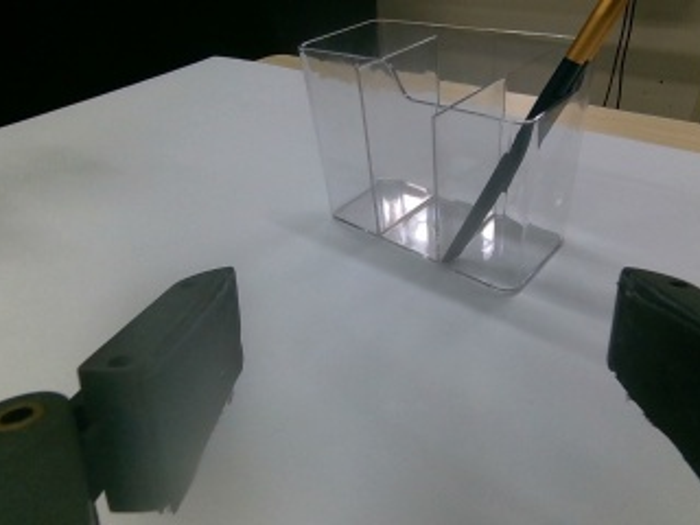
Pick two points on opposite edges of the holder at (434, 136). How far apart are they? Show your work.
Actual span ≈ 12.9 cm
Opposite edges: (320, 144), (575, 167)
Span in the image = √((575 - 320)² + (167 - 144)²) = 256 px
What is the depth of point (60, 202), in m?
0.342
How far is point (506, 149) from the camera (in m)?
0.182
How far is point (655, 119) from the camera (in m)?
0.406
